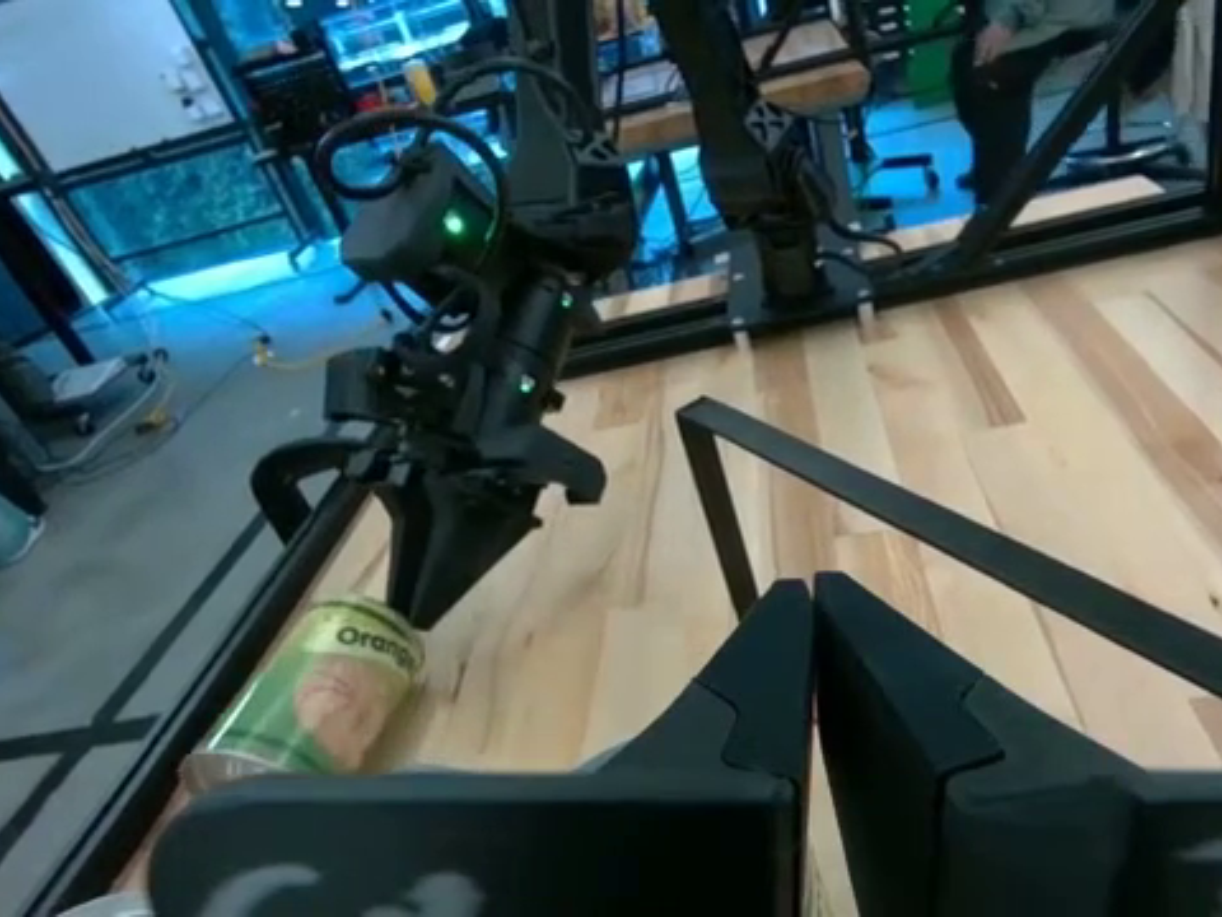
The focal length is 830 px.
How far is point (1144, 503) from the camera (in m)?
0.43
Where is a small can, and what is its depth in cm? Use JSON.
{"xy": [304, 722], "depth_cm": 37.6}
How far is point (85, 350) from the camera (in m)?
4.00
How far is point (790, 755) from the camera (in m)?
0.06
